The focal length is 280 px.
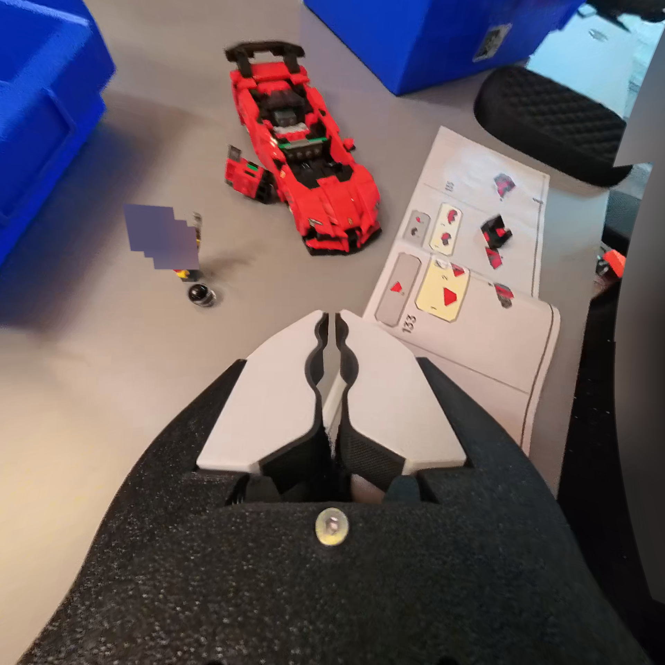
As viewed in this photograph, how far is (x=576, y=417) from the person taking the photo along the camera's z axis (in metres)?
0.20

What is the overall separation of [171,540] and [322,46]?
1.444 feet

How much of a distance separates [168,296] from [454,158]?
28.9cm

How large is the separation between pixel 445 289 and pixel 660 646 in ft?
0.75

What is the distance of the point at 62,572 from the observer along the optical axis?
126mm

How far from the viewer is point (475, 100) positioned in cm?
32.1

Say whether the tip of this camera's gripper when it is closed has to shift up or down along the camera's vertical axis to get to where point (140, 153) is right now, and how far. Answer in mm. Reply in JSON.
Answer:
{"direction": "up", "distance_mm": 131}

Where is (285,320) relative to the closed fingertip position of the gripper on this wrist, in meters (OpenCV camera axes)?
(-0.032, 0.000, 0.044)

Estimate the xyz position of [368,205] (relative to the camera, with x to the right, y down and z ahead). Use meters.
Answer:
(0.027, -0.094, 0.206)

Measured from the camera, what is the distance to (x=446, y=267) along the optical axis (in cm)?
20.1

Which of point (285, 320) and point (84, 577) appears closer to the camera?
point (84, 577)

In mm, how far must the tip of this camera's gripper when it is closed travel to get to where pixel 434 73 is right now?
331

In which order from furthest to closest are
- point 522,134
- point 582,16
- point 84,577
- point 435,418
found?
1. point 582,16
2. point 522,134
3. point 435,418
4. point 84,577

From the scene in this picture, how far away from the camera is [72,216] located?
0.19 meters

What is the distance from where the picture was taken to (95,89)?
18.3 cm

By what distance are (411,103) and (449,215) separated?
15.4 cm

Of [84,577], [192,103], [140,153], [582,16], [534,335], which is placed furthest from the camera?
[582,16]

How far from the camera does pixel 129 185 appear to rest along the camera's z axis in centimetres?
20.5

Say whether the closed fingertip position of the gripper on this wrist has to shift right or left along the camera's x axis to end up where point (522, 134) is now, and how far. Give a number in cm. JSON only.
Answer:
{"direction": "right", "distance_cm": 20.0}

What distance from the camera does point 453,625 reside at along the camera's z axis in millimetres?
39

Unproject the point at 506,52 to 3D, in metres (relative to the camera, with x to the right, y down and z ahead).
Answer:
(0.214, -0.345, 0.344)

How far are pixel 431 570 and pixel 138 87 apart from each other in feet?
1.21

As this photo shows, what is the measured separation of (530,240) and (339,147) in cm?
18.9

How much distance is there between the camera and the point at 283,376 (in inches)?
3.47

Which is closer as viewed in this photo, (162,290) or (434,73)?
(162,290)

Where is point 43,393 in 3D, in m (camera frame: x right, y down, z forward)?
(-0.155, 0.033, 0.150)
